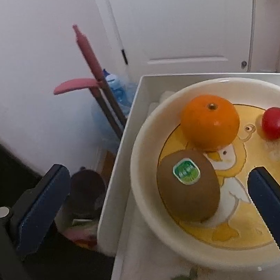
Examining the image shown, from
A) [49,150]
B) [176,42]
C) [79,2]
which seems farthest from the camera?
[176,42]

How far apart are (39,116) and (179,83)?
584mm

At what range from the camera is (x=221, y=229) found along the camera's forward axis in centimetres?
16.1

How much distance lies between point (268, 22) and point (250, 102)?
98.9 cm

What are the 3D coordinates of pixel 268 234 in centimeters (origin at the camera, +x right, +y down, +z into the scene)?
(10.4, 8.6, 14.6)

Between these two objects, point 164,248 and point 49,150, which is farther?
point 49,150

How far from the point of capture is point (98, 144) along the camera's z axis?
1092 millimetres

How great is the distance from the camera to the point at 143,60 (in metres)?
1.23

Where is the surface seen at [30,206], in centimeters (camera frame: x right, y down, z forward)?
(-4.6, 2.9, 7.9)

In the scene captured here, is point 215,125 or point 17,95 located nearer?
point 215,125

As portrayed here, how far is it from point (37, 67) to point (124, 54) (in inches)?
27.09

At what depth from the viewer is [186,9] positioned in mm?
905

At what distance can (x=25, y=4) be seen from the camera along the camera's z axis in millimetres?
519

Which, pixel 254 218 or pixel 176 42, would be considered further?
pixel 176 42

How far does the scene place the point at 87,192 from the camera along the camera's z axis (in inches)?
31.30

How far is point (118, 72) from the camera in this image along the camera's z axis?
51.17 inches

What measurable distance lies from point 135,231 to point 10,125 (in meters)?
0.55

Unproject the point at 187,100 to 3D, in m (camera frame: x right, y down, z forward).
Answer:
(0.051, -0.043, 0.224)

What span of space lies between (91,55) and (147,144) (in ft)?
0.75

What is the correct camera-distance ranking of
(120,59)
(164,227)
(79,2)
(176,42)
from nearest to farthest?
(164,227), (79,2), (176,42), (120,59)

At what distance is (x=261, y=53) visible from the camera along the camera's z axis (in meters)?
1.01

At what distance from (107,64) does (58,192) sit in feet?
3.81

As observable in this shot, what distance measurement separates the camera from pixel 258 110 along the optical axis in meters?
0.22
